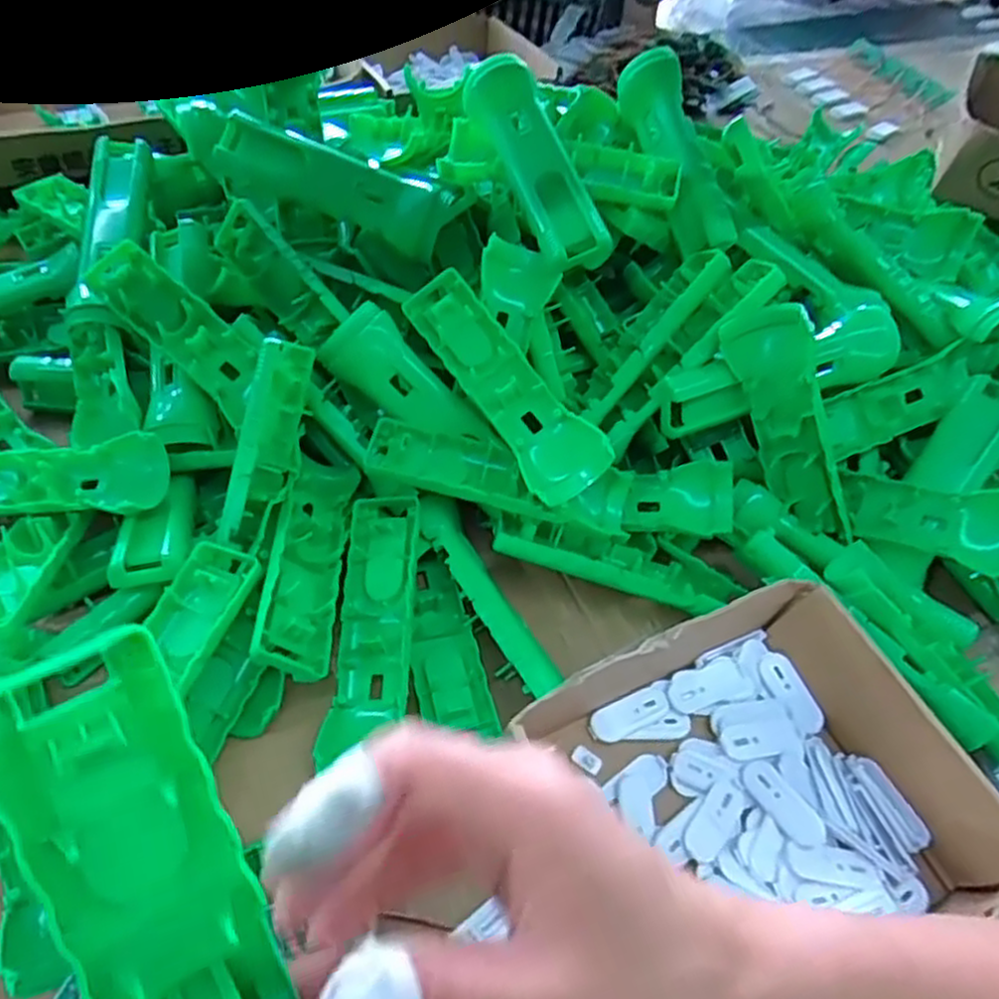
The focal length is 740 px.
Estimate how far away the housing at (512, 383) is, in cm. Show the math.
Edges: (412, 294), (588, 487)
True size ≈ 15.8 cm
Size in pixels = √((588 - 412)² + (487 - 294)²) = 261 px
Depth = focal length × true size / size in pixels = 740 × 15.8 / 261 = 44.8 cm
